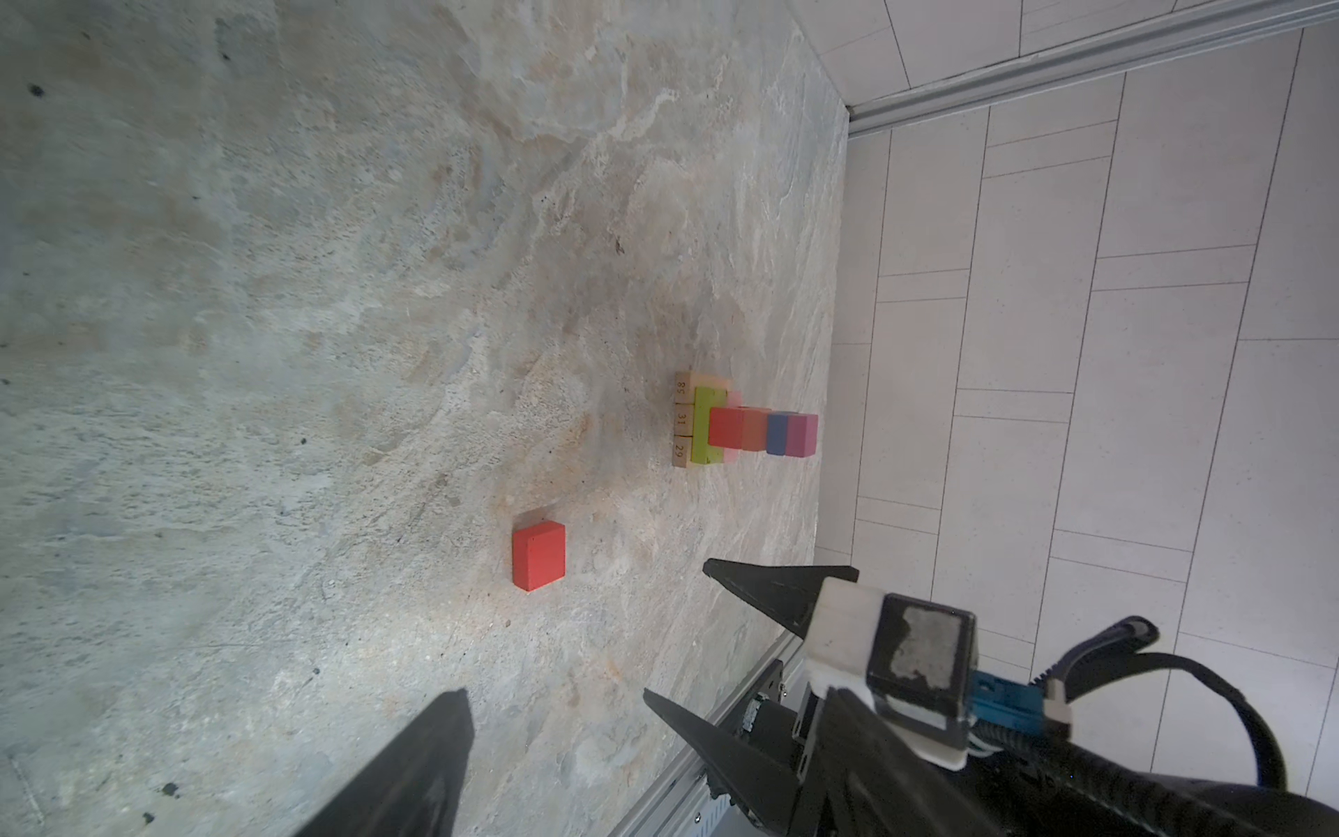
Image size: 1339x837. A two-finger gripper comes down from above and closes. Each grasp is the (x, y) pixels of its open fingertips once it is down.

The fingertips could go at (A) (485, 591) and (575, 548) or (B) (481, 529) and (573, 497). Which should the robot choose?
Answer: A

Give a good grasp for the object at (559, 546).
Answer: [[483, 574], [577, 529]]

